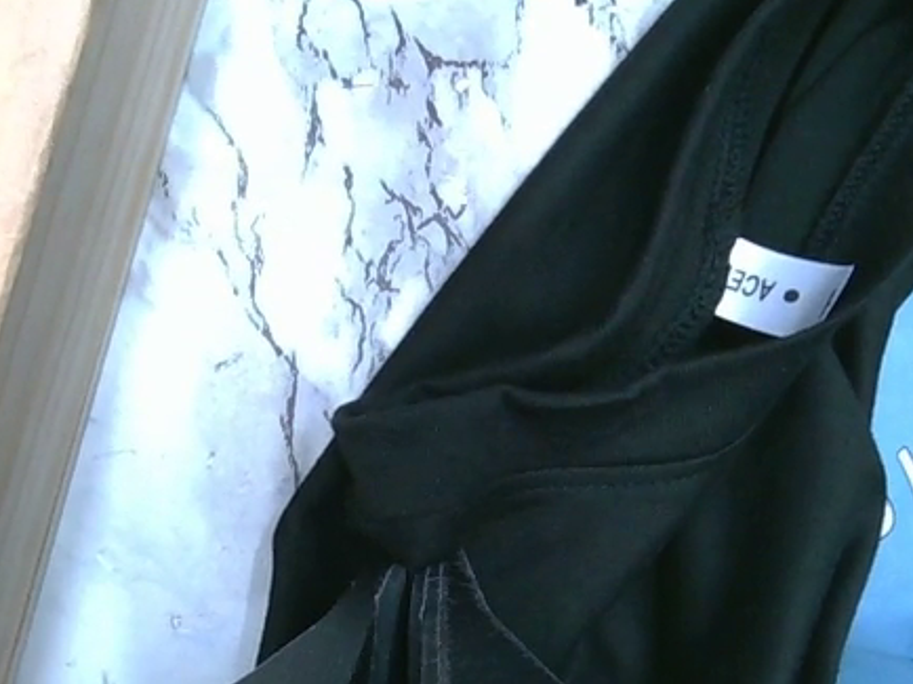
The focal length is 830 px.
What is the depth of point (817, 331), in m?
0.149
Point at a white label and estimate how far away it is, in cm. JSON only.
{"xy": [779, 295], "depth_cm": 15.2}
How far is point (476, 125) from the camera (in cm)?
16.5
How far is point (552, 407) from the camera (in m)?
0.143
